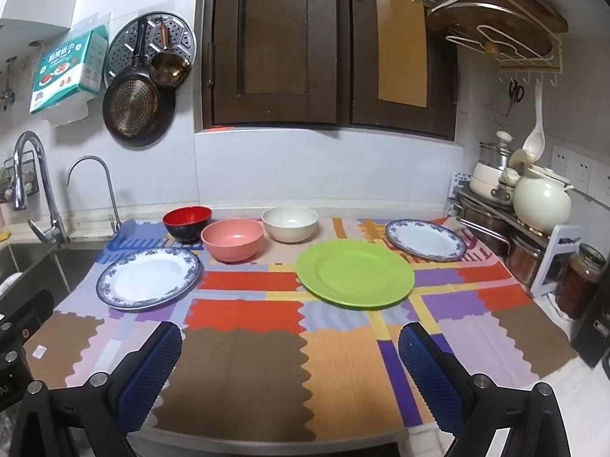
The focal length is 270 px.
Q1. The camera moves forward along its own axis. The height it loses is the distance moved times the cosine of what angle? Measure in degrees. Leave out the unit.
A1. 66

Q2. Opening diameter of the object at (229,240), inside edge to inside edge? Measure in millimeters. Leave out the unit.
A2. 116

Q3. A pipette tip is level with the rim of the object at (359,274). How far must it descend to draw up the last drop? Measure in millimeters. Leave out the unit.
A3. 15

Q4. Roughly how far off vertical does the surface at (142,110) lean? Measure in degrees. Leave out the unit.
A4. 3

